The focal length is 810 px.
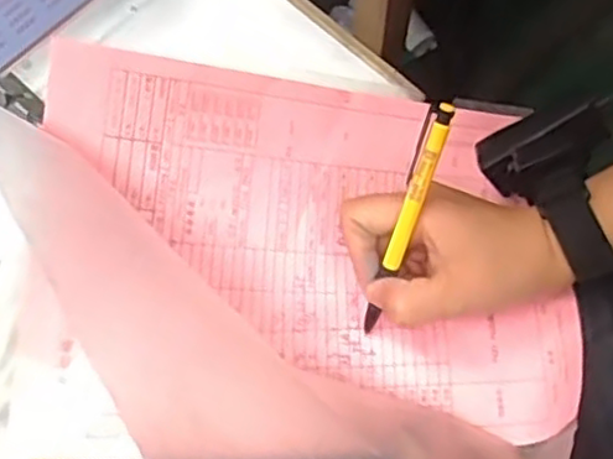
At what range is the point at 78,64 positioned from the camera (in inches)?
16.01

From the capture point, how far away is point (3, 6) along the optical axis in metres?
0.464

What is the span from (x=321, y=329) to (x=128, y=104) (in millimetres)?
159

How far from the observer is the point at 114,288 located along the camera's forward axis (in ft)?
1.058

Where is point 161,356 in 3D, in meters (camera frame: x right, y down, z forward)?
(-0.055, 0.049, 0.312)

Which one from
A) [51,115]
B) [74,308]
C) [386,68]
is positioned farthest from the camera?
[386,68]

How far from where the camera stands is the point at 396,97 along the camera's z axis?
48.9cm

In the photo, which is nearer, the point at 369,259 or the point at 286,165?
the point at 369,259

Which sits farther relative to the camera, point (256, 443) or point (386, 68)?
point (386, 68)

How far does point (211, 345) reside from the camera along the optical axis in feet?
1.105

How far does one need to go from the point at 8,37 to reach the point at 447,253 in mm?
284

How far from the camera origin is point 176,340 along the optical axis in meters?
0.325

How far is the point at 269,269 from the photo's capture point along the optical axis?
1.500ft

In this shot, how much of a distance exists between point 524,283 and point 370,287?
0.078 metres

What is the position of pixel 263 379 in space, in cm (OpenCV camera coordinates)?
(-1.8, 6.3, 34.1)

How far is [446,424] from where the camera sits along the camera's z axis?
16.00 inches

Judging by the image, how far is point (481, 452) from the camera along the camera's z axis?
1.332 ft

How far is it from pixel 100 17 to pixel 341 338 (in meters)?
0.259

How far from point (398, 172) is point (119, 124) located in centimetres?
16.7

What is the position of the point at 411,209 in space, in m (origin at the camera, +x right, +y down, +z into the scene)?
(0.052, -0.010, 0.393)

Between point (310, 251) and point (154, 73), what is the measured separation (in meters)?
0.132

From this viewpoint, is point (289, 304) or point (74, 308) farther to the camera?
point (289, 304)

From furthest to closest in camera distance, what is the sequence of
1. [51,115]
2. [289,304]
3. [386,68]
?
[386,68] → [289,304] → [51,115]
